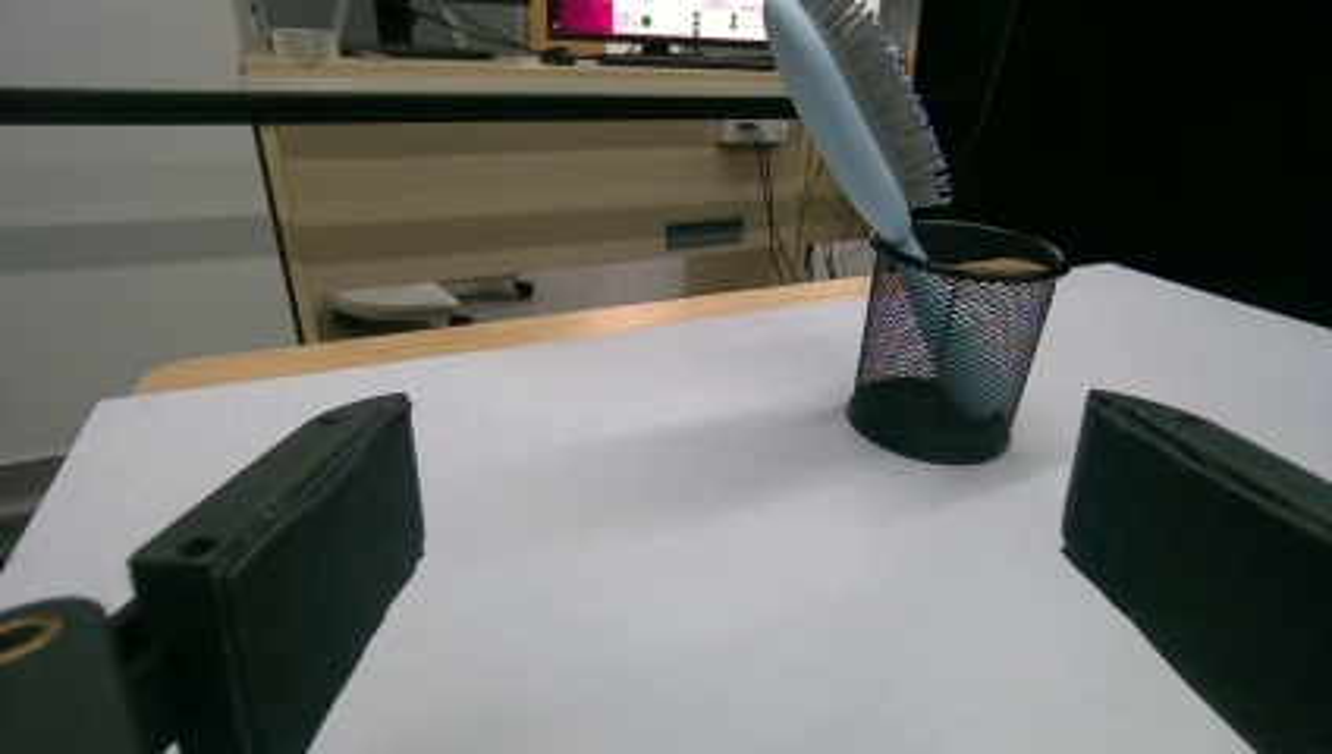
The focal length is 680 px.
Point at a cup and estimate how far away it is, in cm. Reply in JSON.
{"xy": [959, 303], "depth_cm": 29.4}
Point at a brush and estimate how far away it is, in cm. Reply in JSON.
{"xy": [834, 51], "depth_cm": 27.2}
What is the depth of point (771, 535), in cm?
27.6
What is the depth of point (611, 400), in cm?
37.4
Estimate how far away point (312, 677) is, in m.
0.068
